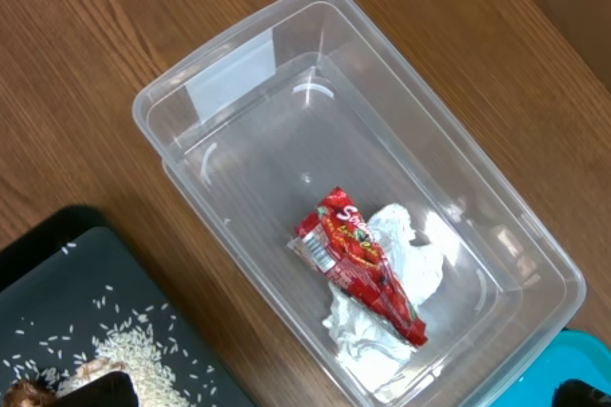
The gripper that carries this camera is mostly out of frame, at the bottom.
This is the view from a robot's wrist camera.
What is the separation between the fingertips and the black tray at (30, 293)? Answer in inches. Reply in plain English.
The distance separating the black tray at (30, 293) from the fingertips is 14.6in.
In the direction the gripper is pointing, how far off is the red wrapper at (337, 246)? Answer in inches. Reply in plain English.
Along the tool axis, the red wrapper at (337, 246) sits beyond the tool tip by 9.1in.
